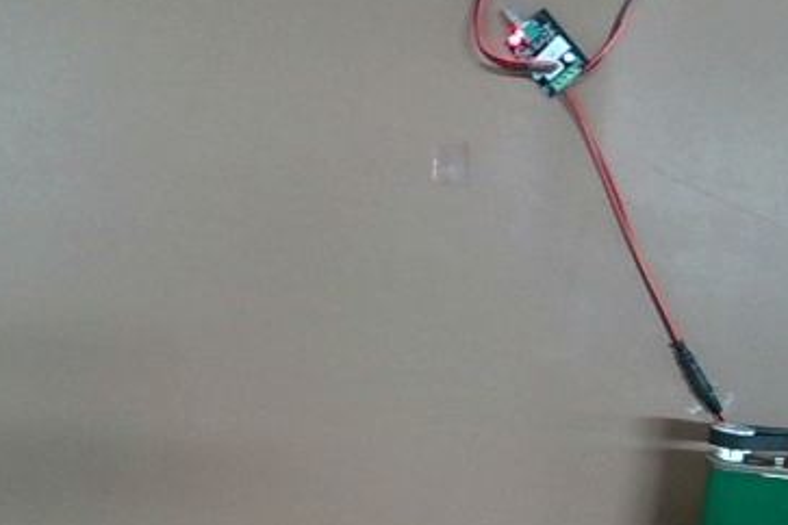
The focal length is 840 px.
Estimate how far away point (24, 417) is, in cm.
58.1
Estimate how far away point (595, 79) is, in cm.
56.9
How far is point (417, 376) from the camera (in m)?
0.590
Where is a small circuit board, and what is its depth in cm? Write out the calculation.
Position in the image: (535, 37)
Edge pixels: (516, 13), (570, 81)
Size in pixels = √((570 - 516)² + (81 - 13)²) = 87 px
Real size ≈ 5.8 cm
Distance = focal length · real size / size in pixels = 840 · 5.8 / 87 = 56.0 cm
